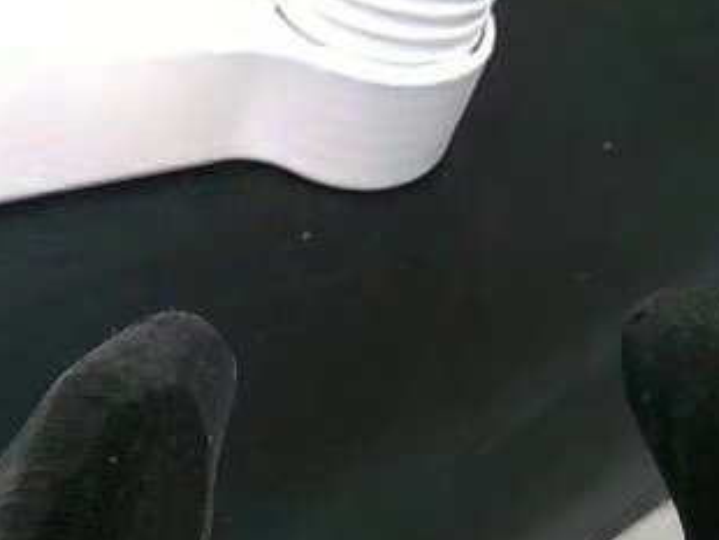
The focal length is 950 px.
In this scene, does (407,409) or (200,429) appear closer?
(200,429)

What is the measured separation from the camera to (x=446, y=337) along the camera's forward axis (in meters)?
0.203

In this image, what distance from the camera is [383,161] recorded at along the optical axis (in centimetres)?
22.0

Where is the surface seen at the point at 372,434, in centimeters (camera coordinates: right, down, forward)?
(0.3, 3.2, 18.6)

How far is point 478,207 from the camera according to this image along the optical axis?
0.759 feet

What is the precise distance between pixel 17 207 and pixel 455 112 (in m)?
0.101

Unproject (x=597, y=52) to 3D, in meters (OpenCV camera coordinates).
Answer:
(0.075, -0.068, 0.294)

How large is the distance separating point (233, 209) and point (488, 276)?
0.197 feet

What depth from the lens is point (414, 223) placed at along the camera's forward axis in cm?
22.3

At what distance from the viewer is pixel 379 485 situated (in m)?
0.180

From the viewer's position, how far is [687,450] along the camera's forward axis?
88 mm

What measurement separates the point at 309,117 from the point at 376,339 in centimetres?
5.1

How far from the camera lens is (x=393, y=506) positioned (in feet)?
0.589

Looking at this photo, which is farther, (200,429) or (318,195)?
(318,195)

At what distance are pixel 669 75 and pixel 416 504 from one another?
17.6cm

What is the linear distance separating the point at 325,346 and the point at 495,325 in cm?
3.8

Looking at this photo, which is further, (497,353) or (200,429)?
(497,353)

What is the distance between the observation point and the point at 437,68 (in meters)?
0.206

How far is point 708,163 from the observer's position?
26.7 cm

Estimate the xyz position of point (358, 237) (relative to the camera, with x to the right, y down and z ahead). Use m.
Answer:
(0.000, -0.007, 0.217)
